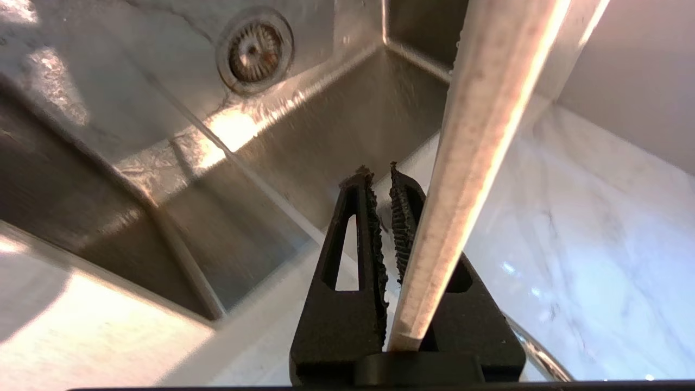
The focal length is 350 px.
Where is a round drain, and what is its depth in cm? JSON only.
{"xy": [257, 45], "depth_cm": 45.8}
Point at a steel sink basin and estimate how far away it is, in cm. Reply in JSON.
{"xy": [182, 216], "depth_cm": 48.1}
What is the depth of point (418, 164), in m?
0.49
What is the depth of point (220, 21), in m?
0.41
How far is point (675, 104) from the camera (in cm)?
51.8
